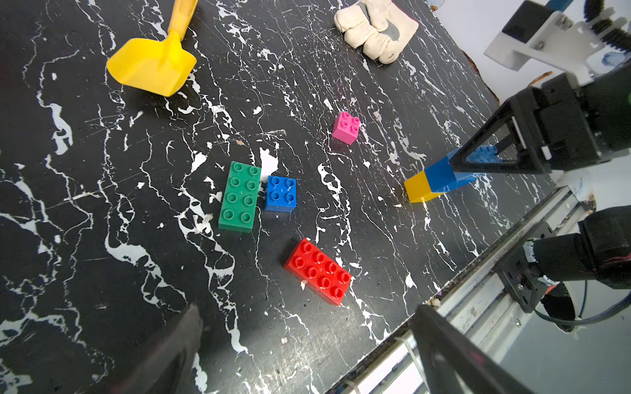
Viewed from the camera, which direction does the pink brick located at (346,126) move if it trades places with the green brick located at (240,196): right or left? -> left
If the robot clears objects from left to right in the image, which does it pick first, the green brick located at (240,196) or the pink brick located at (346,126)? -> the green brick
Discarding the one that sits higher in the picture, which of the green brick located at (240,196) or the pink brick located at (346,126) is kept? -> the green brick
Sweeping your gaze up the frame from its lower edge, which would you notice first, the red brick located at (318,271) or the green brick located at (240,196)? -> the red brick
With y measured upward from the image's bottom edge, which of the red brick located at (318,271) or the pink brick located at (346,126) comes first when sorting by y ascending? -> the red brick
